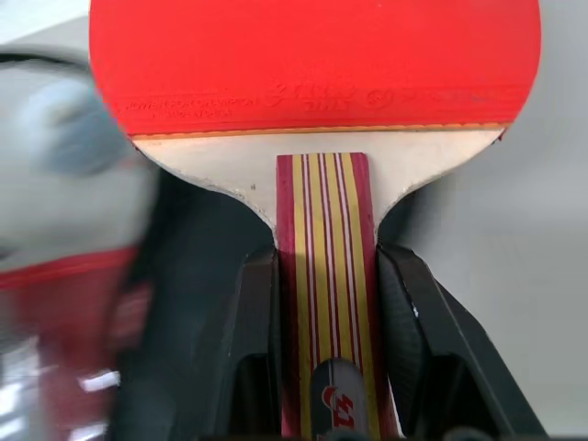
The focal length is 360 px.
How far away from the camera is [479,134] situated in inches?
4.21

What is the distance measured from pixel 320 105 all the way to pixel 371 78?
1.7 cm

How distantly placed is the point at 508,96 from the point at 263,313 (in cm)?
9.8

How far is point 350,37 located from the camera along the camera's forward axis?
0.344ft

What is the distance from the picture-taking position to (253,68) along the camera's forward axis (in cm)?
10.6

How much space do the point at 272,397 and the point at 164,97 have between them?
0.087m

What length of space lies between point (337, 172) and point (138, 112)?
0.203ft

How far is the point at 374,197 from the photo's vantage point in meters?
0.096

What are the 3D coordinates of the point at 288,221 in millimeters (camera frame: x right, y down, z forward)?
(0, 0, 88)

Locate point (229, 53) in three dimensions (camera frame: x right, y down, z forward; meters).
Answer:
(-0.018, -0.049, 0.105)

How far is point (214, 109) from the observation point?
106 millimetres

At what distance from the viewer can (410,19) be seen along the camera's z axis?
0.343ft

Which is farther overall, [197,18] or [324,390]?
[197,18]

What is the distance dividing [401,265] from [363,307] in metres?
0.013

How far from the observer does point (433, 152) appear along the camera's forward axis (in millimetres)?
105

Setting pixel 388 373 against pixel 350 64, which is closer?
pixel 388 373

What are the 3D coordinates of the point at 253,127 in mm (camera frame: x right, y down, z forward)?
(-11, -27, 106)

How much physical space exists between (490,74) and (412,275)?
0.073 m

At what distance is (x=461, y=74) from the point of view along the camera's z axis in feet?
0.350

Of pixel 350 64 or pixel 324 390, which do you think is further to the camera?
pixel 350 64

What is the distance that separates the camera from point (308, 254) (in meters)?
0.084
